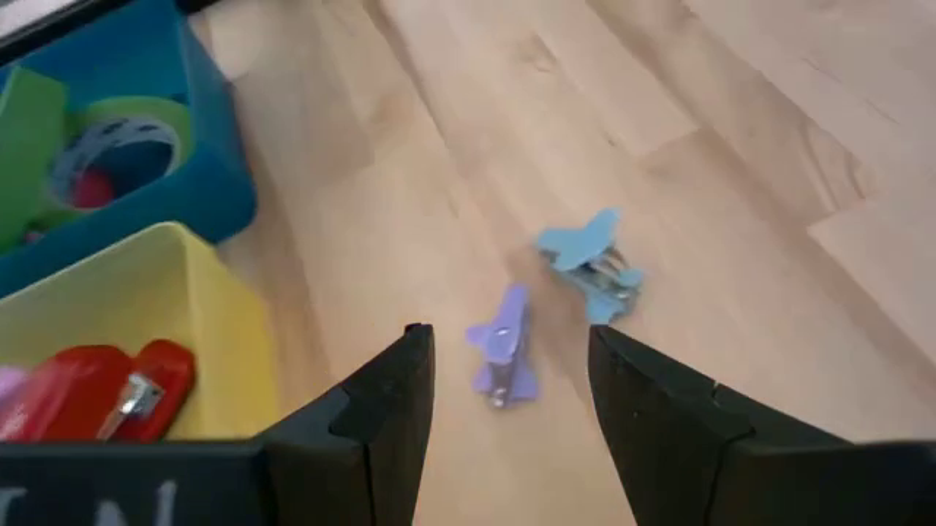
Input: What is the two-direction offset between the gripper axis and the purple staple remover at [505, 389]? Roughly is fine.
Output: Right 1 centimetre, then down 8 centimetres.
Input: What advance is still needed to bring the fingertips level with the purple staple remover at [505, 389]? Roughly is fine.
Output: 9 centimetres.
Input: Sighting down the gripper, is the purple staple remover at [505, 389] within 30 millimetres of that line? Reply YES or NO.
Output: NO.
